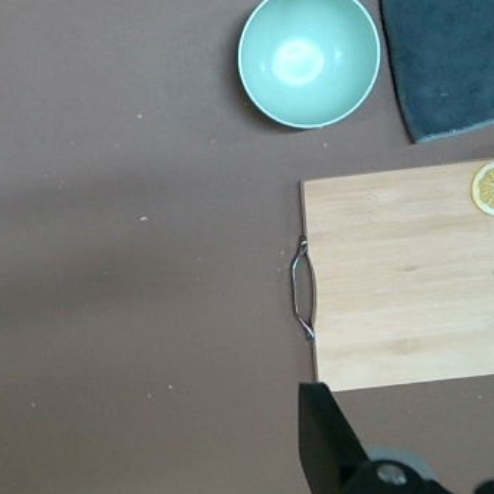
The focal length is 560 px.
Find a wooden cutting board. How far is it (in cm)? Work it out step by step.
Location: (423, 278)
Endpoints: (453, 165), (475, 374)
Size in pixels = sqrt((475 - 453)^2 + (374 - 165)^2) = 210 px
Real size: about 23.5 cm
Depth = focal length * real size / size in pixels = 560 * 23.5 / 210 = 62.7 cm
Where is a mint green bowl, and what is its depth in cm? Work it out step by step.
Location: (308, 42)
Endpoints: (239, 55), (379, 55)
Size in pixels = 379 - 239 = 140 px
Real size: about 13.2 cm
Depth = focal length * real size / size in pixels = 560 * 13.2 / 140 = 52.8 cm
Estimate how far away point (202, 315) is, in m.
0.609
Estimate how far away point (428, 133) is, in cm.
57.6
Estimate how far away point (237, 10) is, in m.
0.564
